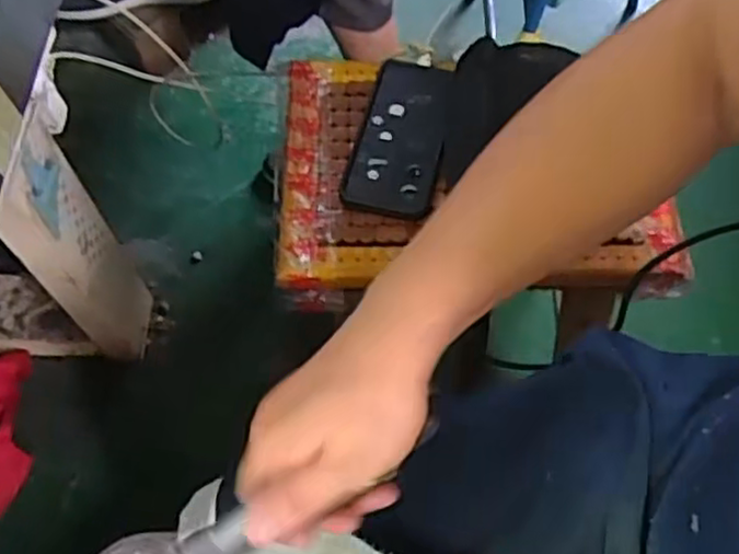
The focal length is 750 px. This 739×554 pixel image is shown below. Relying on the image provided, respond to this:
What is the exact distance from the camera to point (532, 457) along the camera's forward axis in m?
0.46

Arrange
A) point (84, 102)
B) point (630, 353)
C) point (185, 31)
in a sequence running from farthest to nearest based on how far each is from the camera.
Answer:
1. point (185, 31)
2. point (84, 102)
3. point (630, 353)

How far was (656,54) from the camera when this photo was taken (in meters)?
0.35

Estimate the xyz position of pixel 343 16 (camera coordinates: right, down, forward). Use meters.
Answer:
(-0.033, -0.352, 1.037)

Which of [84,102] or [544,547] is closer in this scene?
[544,547]

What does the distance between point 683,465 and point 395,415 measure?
0.18m

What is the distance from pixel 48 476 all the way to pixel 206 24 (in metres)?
0.82

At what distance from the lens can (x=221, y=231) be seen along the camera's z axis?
4.077ft

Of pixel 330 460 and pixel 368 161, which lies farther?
pixel 368 161

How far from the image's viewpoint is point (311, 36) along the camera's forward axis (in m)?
1.40

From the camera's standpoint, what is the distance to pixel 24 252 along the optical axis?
78.7 centimetres

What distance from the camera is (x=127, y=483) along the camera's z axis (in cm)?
105.5

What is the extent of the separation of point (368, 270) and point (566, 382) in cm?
21.7

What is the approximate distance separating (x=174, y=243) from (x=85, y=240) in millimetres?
347

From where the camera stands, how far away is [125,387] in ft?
3.56

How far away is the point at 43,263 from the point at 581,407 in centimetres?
59.1

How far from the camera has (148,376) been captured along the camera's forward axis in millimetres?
1098

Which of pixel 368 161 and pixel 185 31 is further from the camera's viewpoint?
pixel 185 31

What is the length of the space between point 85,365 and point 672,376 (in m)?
0.84

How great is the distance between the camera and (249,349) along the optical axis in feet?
3.74

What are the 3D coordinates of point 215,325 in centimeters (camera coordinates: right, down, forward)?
(-22.9, 7.5, 114.6)

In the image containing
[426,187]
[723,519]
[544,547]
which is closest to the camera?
[723,519]

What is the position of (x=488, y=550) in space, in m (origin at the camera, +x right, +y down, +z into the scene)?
(0.073, 0.166, 0.440)
